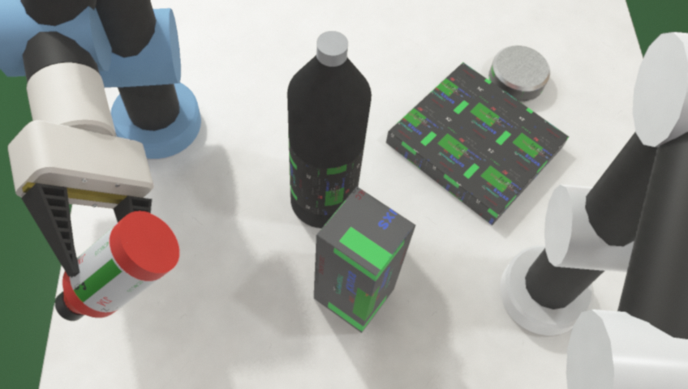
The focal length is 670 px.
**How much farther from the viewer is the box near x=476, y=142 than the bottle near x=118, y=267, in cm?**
37.5 centimetres more distance.

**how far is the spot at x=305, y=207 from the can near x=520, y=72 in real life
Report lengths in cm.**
Roughly 38.5 centimetres in a straight line.

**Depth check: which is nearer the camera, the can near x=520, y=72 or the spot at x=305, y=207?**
The spot at x=305, y=207, I think.

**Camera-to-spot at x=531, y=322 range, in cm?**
80.5 centimetres from the camera.

